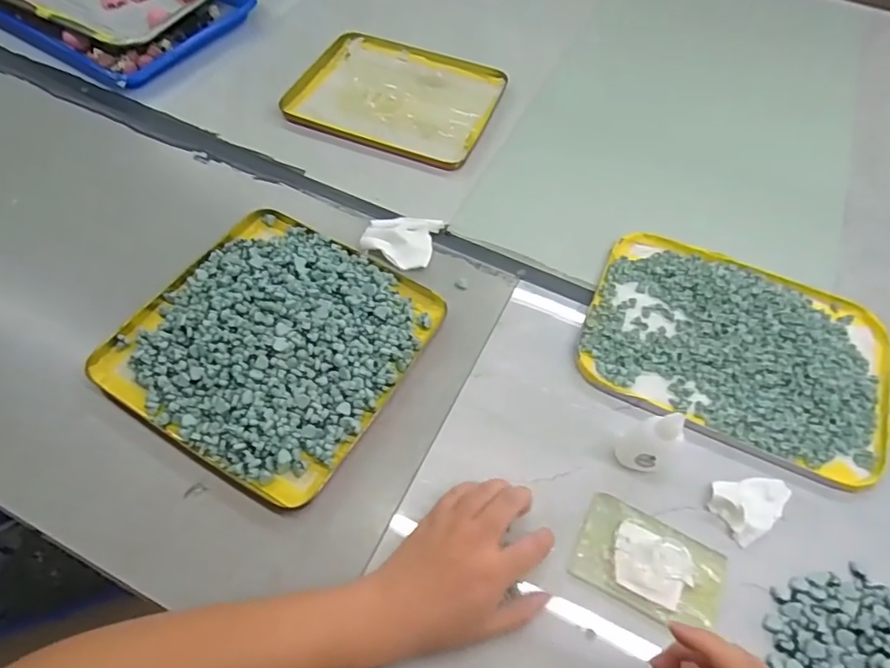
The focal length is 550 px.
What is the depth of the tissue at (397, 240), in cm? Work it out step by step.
Opposite edges: (359, 240), (432, 246)
Real span ≈ 7.8 cm
Span in the image = sqrt((432 - 359)^2 + (246 - 240)^2) = 73 px
Distance from the camera = focal length * real span / span in the image = 550 * 7.8 / 73 = 58.8 cm
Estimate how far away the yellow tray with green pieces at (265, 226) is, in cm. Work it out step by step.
Opposite edges: (408, 277), (256, 496)
Real span ≈ 24.2 cm
Span in the image = sqrt((408 - 256)^2 + (496 - 277)^2) = 267 px
Distance from the camera = focal length * real span / span in the image = 550 * 24.2 / 267 = 49.9 cm
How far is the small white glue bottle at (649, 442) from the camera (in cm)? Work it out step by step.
Opposite edges: (614, 455), (684, 421)
Real span ≈ 6.2 cm
Span in the image = sqrt((684 - 614)^2 + (455 - 421)^2) = 78 px
Distance from the camera = focal length * real span / span in the image = 550 * 6.2 / 78 = 43.7 cm
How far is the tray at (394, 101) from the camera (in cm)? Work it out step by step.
Opposite edges: (306, 70), (485, 126)
Real span ≈ 24.6 cm
Span in the image = sqrt((485 - 306)^2 + (126 - 70)^2) = 188 px
Distance from the camera = focal length * real span / span in the image = 550 * 24.6 / 188 = 72.0 cm
